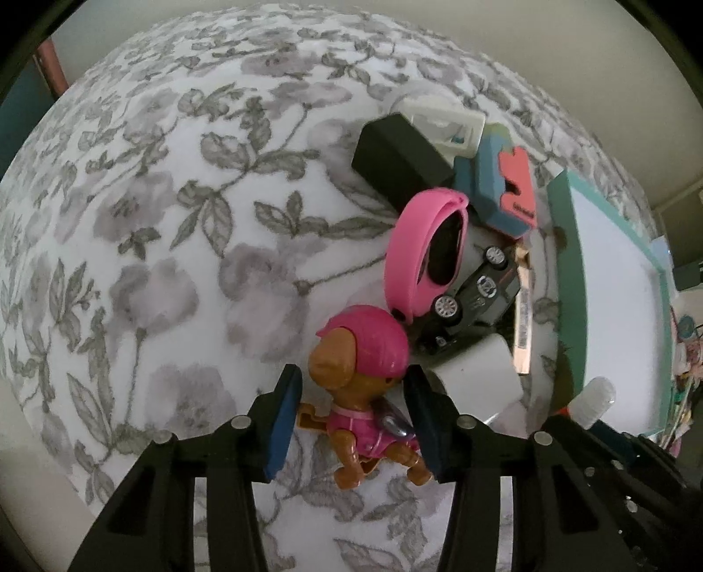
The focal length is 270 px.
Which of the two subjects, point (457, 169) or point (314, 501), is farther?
point (457, 169)

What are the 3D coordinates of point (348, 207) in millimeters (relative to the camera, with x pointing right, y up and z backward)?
(-1, 55, -150)

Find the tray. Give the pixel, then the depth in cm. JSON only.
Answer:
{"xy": [567, 247], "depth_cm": 15.3}

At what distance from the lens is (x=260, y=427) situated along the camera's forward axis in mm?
77

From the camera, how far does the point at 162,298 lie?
123 millimetres

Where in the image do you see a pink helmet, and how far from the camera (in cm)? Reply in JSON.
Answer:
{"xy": [377, 340], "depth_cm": 9.8}

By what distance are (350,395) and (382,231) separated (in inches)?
3.66

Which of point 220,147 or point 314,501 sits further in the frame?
point 220,147

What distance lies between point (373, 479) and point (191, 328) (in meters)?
0.122

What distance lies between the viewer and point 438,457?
6.7 cm

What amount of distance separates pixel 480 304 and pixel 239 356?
11.8 centimetres

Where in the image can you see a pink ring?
(409, 260)

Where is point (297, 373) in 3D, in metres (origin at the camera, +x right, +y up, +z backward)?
(-0.022, -0.029, -0.108)

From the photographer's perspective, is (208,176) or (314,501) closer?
(314,501)

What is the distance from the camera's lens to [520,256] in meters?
0.140

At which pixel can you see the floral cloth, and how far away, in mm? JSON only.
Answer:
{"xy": [176, 220], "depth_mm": 133}

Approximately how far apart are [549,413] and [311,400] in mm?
162

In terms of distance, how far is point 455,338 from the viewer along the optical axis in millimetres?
114

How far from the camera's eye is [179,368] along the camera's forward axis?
0.117 meters

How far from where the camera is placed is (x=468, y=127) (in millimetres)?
124

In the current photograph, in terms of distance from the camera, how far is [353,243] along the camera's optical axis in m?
0.145

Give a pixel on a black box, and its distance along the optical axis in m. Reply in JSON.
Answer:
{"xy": [398, 156], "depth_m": 0.120}
